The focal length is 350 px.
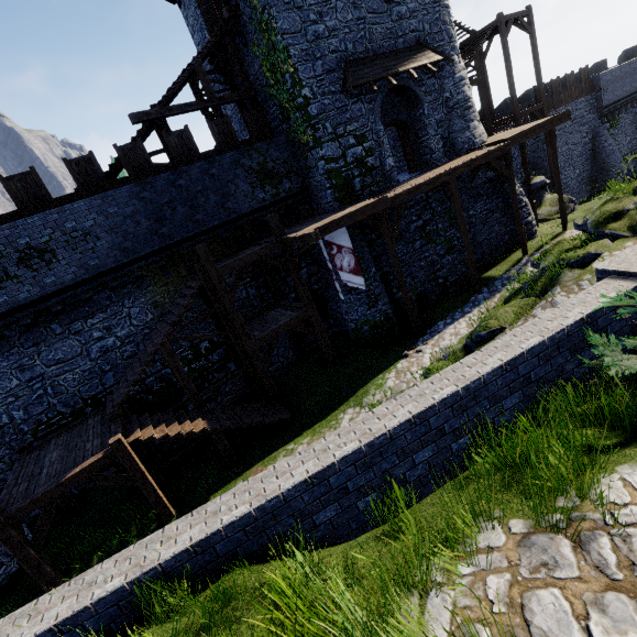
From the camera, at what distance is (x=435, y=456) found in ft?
15.9

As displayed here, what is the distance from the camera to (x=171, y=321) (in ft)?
39.7

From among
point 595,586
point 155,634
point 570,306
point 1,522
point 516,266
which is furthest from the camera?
point 516,266

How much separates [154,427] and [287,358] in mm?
8118

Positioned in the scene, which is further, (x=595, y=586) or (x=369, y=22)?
(x=369, y=22)

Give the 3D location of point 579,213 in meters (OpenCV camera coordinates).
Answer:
(16.81, -6.75, 22.62)

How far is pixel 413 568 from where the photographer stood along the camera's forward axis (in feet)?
10.4

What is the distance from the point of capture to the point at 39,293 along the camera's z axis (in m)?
12.4

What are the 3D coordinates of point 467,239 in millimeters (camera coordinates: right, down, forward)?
(6813, -3644, 16089)

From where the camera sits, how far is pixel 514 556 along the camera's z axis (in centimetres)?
283

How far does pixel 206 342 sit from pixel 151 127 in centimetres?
1033

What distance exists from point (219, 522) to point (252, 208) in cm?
1408

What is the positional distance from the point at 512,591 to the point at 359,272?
39.5 ft

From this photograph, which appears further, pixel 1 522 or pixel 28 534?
pixel 28 534

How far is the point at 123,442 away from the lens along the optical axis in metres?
9.87

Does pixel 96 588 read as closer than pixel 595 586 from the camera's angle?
No

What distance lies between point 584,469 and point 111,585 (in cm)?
497

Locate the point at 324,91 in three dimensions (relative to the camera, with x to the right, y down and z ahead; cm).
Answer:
(24, -973, 1481)

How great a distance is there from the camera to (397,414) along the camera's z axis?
470cm

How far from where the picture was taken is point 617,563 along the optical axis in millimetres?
2468

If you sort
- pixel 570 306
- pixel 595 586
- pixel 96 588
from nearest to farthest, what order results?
pixel 595 586 < pixel 96 588 < pixel 570 306

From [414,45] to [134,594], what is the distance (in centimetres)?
2135

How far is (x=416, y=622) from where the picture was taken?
2.50 meters
